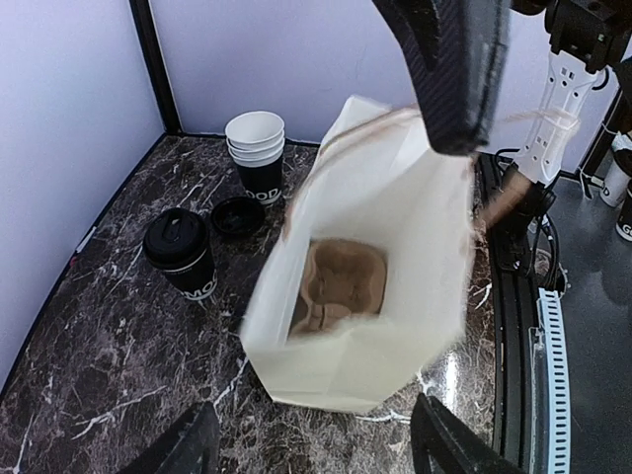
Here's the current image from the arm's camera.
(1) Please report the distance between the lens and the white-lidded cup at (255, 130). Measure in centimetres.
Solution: 48.5 cm.
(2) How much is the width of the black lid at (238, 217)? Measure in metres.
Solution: 0.088 m.
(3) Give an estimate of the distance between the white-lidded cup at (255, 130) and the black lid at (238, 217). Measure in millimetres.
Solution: 151 mm.
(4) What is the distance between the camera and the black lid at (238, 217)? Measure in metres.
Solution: 0.559 m.
